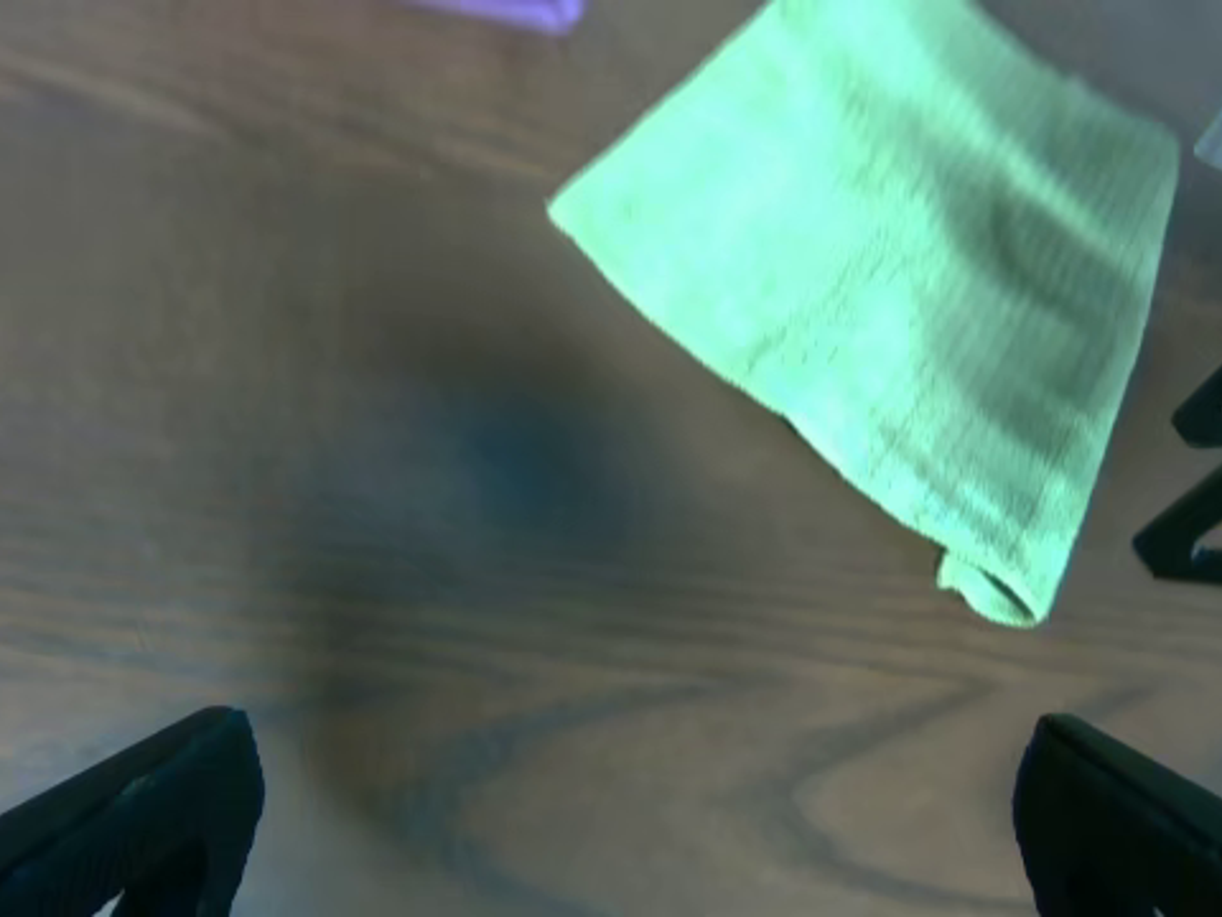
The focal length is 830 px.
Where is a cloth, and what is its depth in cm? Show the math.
Pixel: (869, 215)
Endpoints: (719, 53), (1114, 413)
Size in the image = √((1114 − 719)² + (413 − 53)²) = 534 px
True size ≈ 24.4 cm
Distance = focal length × true size / size in the image = 830 × 24.4 / 534 = 37.9 cm
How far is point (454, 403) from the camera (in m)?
0.274
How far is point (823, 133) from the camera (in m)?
0.377
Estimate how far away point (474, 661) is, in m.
0.249
